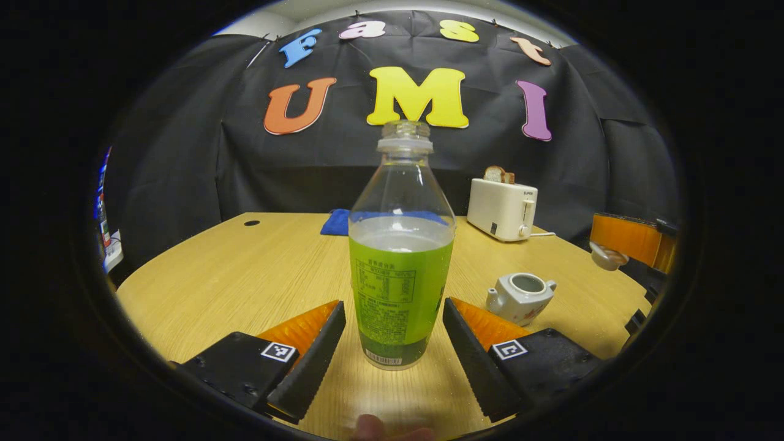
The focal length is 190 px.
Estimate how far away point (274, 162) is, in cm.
56.2
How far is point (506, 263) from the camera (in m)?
0.307
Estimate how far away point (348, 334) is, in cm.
16.0
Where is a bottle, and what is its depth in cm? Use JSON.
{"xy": [401, 218], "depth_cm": 9.1}
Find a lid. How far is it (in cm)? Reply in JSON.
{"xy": [404, 133], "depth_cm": 9.0}
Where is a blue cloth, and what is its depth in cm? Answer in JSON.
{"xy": [335, 225], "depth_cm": 48.0}
